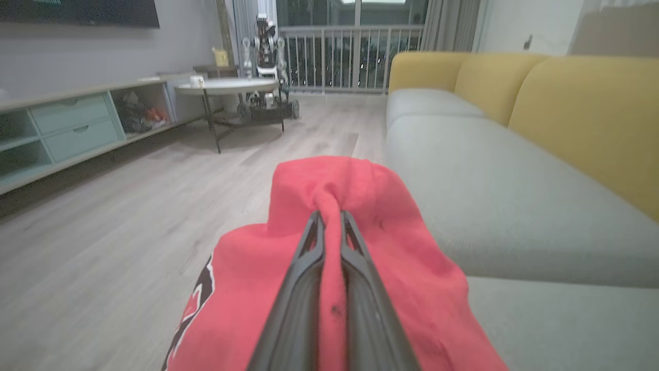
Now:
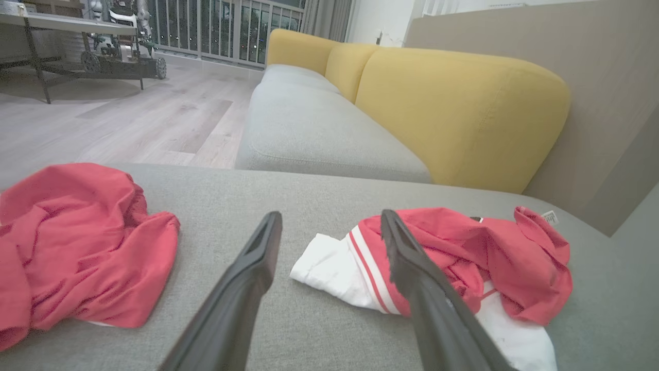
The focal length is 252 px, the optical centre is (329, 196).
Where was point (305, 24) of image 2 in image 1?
[425, 41]
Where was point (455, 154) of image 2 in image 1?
out of view
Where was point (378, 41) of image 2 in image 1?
[526, 45]
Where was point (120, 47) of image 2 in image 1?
[265, 96]
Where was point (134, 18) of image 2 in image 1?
[275, 70]
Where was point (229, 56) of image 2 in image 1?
[349, 87]
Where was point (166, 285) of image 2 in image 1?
out of view
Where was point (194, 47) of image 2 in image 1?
[319, 83]
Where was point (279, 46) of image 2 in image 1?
[402, 70]
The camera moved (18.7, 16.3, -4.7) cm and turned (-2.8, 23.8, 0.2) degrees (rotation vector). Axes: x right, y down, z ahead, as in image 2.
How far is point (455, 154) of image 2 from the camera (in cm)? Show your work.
In image 1: out of view, so can't triangulate
Estimated depth ≈ 73.8 cm
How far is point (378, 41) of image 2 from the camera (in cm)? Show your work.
In image 1: (526, 45)
Lens distortion: too large to triangulate
Estimated depth ≈ 221.0 cm
